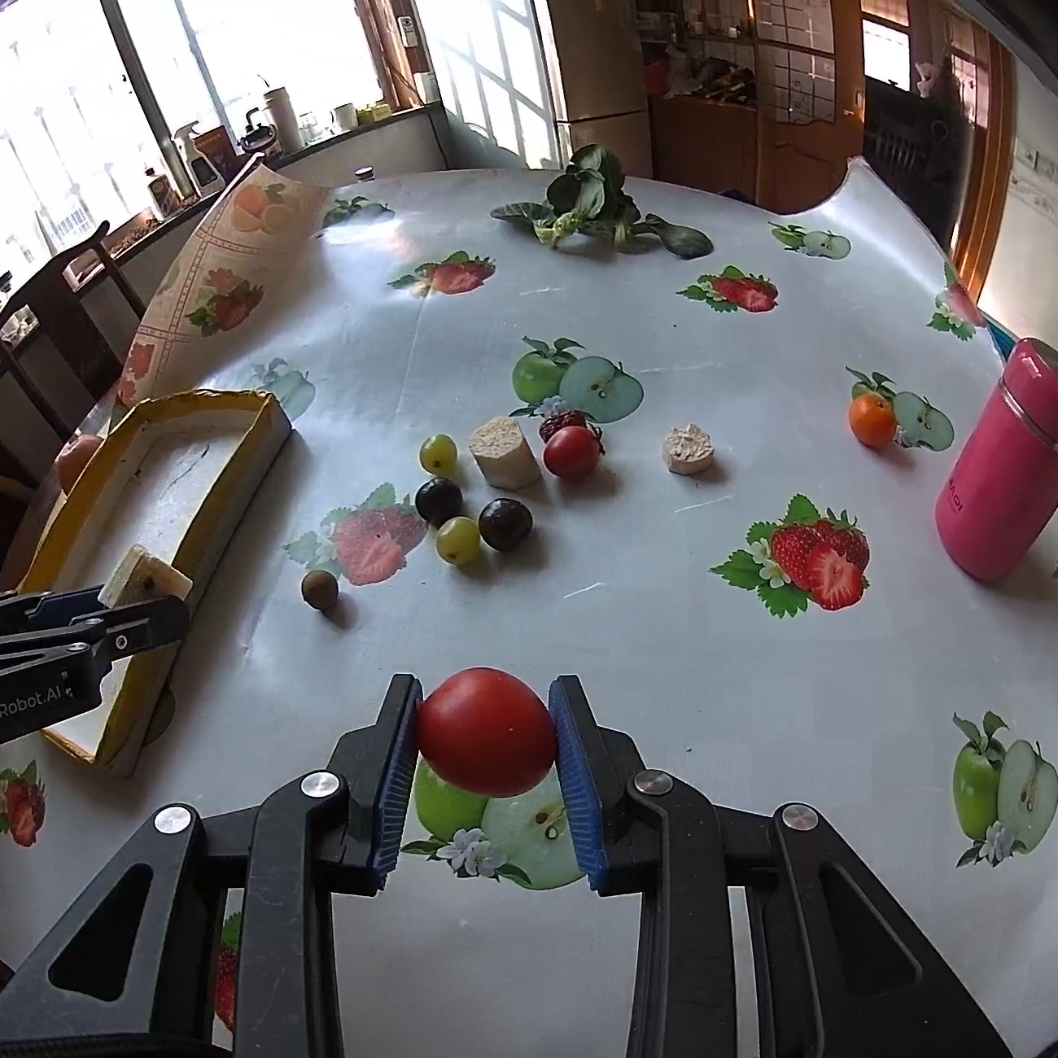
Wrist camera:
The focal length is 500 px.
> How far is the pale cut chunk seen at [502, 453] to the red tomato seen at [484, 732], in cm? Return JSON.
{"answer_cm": 19.7}
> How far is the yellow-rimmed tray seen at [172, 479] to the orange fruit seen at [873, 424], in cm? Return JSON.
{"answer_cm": 53.9}
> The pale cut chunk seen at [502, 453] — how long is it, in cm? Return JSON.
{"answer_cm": 4.4}
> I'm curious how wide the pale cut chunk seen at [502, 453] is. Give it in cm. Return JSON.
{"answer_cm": 3.1}
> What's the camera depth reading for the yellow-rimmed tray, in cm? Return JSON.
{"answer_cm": 37.6}
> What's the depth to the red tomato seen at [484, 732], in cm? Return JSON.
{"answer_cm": 10.2}
